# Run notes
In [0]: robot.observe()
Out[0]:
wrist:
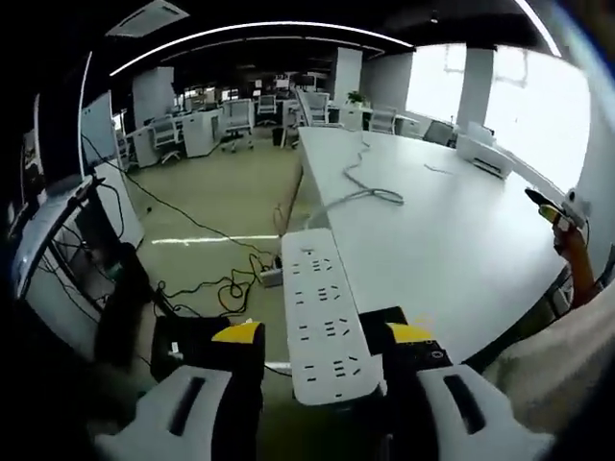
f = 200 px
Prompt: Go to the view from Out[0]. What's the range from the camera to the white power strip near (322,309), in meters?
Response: Around 0.19 meters.

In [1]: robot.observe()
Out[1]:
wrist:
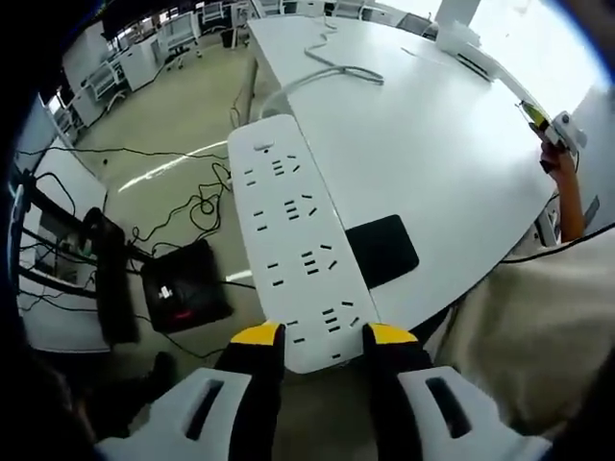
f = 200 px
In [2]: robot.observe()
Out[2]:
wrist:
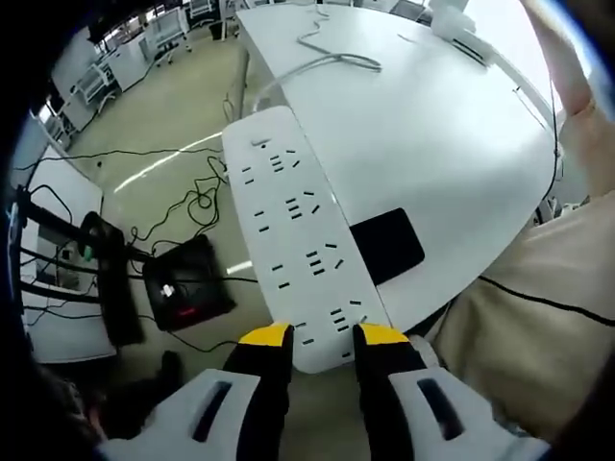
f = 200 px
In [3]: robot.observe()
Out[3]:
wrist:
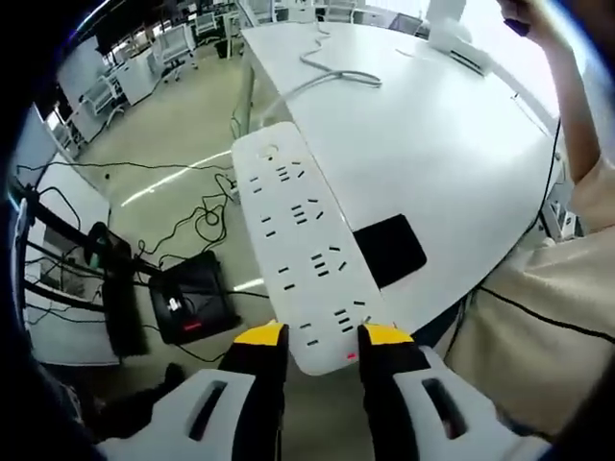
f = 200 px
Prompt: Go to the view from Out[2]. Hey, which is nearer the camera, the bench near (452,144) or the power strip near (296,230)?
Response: The closer one is the power strip.

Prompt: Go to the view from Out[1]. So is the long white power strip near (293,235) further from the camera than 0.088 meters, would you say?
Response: Yes

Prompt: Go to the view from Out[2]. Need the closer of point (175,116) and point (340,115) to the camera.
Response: Should be point (340,115).

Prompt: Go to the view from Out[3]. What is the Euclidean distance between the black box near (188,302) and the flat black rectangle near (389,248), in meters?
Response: Roughly 0.91 meters in a straight line.

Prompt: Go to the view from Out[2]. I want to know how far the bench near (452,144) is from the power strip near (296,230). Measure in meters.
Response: Around 0.23 meters, point to point.

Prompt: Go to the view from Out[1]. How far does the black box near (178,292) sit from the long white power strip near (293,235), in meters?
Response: Around 0.88 meters, point to point.

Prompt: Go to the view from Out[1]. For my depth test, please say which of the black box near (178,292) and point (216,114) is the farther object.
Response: My answer is point (216,114).

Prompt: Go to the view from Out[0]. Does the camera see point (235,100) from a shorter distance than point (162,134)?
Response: No

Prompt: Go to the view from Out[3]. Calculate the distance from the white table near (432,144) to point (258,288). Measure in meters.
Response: About 0.84 meters, straight-line.

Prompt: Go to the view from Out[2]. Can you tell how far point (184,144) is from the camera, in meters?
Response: Estimated at 1.00 meters.

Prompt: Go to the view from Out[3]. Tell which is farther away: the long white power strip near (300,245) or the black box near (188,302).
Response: The black box is farther.

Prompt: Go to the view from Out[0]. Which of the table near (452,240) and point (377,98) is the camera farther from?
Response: It would be point (377,98).

